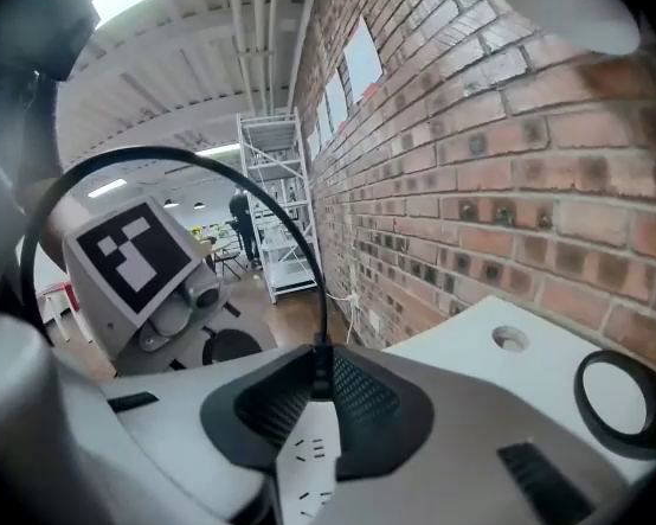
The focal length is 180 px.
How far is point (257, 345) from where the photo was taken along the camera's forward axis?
0.444 feet

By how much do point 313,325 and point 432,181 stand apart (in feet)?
4.475

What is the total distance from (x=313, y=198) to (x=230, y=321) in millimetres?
1715

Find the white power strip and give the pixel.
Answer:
[307, 477]

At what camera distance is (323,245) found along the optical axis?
167.3cm

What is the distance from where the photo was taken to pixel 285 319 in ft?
5.218

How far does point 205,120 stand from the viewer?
6.465ft

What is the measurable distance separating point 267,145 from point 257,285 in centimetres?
187.3

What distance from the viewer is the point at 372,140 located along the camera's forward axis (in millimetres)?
549

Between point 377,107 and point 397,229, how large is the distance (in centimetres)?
41.6

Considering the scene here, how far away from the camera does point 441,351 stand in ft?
0.674

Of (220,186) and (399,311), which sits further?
(220,186)

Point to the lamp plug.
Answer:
[321, 371]

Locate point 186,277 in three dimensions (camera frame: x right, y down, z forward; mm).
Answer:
(-89, 11, 95)

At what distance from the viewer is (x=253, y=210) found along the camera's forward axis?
160.3 centimetres

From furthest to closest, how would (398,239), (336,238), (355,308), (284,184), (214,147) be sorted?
(214,147), (284,184), (336,238), (355,308), (398,239)

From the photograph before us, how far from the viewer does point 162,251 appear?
0.083 meters

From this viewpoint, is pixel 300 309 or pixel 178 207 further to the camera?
pixel 178 207

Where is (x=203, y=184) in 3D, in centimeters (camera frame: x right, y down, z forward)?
(-282.1, -173.6, 331.4)
